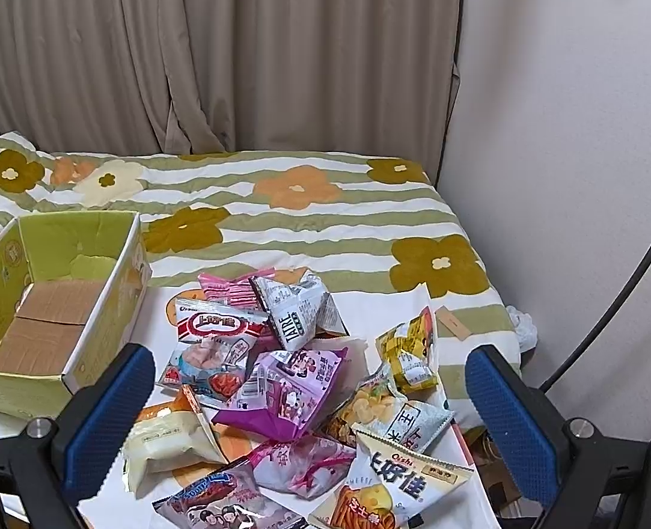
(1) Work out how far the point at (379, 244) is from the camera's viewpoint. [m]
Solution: 0.997 metres
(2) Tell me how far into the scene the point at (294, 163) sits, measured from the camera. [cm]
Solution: 132.2 centimetres
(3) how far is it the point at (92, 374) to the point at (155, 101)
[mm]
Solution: 1314 millimetres
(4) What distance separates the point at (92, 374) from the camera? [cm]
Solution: 33.6 centimetres
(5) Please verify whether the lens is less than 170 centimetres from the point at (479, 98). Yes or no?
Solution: yes
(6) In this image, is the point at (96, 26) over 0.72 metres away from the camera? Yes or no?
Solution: yes
